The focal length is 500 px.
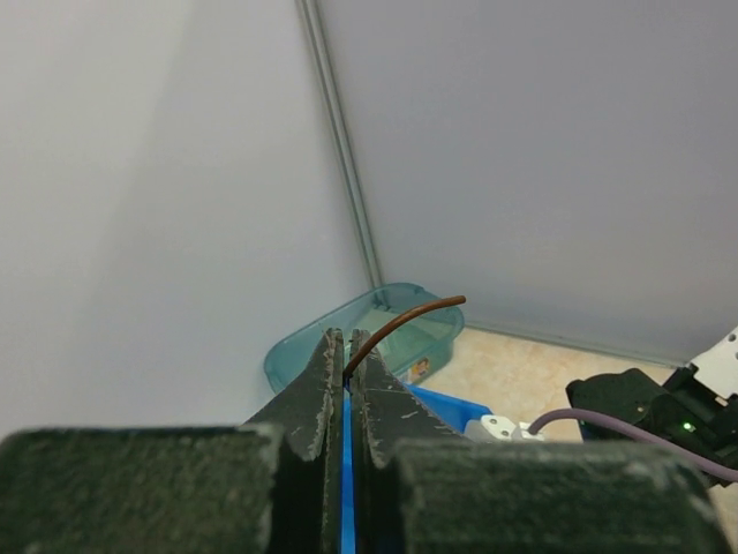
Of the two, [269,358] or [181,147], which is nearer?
[181,147]

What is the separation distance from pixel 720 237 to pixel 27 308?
96.8 cm

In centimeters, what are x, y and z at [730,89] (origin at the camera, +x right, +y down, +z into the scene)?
(46.7, -24.2, 65.7)

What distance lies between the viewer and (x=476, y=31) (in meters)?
0.786

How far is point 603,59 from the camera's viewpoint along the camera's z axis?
71.5cm

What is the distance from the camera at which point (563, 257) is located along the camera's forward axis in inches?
35.93

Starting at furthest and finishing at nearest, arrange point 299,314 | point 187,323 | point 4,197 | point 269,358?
point 299,314, point 269,358, point 187,323, point 4,197

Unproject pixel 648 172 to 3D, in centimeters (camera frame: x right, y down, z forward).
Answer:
(41.9, -15.7, 76.1)

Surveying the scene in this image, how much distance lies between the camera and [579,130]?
784 mm

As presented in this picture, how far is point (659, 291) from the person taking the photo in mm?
850

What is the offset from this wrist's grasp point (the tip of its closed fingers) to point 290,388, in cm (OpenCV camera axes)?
(-0.9, 0.2, -5.4)

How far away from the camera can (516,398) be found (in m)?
0.849

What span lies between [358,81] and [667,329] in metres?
0.713

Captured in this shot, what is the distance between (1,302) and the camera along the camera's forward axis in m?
0.579

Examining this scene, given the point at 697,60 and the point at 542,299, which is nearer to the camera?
the point at 697,60

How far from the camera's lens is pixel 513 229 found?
0.938 m

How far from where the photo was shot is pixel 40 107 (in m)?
0.588

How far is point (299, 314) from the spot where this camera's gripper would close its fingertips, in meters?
0.879

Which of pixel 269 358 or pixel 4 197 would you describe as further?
pixel 269 358

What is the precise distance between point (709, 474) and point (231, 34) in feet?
2.953

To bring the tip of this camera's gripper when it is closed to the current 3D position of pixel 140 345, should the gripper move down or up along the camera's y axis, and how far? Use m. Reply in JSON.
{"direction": "down", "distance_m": 0.084}

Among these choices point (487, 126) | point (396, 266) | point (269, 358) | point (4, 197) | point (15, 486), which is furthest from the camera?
point (396, 266)

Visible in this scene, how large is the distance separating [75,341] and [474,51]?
739 millimetres

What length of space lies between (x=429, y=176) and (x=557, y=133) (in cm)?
25.4

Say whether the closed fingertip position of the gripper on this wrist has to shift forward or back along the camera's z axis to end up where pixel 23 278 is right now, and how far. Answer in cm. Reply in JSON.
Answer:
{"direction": "forward", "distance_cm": 44.7}

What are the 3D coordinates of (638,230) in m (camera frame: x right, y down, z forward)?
(0.432, -0.075, 0.815)

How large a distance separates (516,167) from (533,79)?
151mm
